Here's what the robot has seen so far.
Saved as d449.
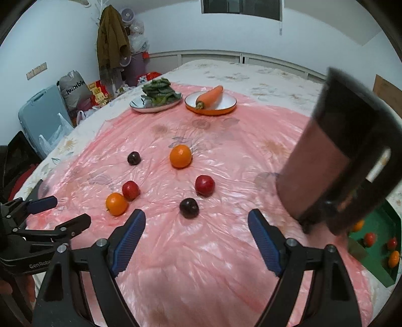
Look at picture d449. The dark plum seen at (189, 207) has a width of 2.8 centimetres.
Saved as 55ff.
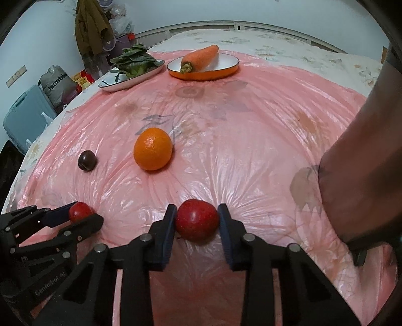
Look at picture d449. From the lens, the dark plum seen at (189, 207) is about 21.4 centimetres away.
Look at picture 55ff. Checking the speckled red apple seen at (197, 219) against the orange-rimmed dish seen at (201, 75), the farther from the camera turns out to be the orange-rimmed dish.
